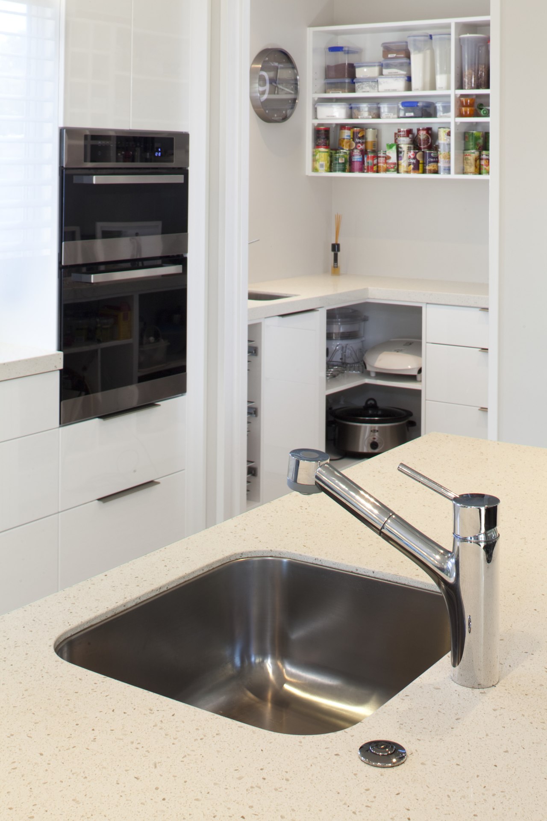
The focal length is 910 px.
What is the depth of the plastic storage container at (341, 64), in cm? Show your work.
Edge pixels: (326, 53), (360, 53)
Actual size ≈ 17.1 cm
Apparent size = 360 − 326 = 34 px
Distance from the camera = focal length × actual size ÷ apparent size = 910 × 17.1 ÷ 34 = 457.7 cm
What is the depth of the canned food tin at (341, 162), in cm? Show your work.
Edge pixels: (340, 148), (340, 172)
Actual size ≈ 12.2 cm
Apparent size = 172 − 148 = 24 px
Distance from the camera = focal length × actual size ÷ apparent size = 910 × 12.2 ÷ 24 = 462.6 cm
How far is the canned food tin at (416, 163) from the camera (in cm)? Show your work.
Edge pixels: (415, 149), (415, 174)
Actual size ≈ 12.1 cm
Apparent size = 174 − 149 = 25 px
Distance from the camera = focal length × actual size ÷ apparent size = 910 × 12.1 ÷ 25 = 440.4 cm
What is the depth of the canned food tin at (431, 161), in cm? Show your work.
Edge pixels: (430, 150), (430, 174)
Actual size ≈ 11.7 cm
Apparent size = 174 − 150 = 24 px
Distance from the camera = focal length × actual size ÷ apparent size = 910 × 11.7 ÷ 24 = 443.6 cm
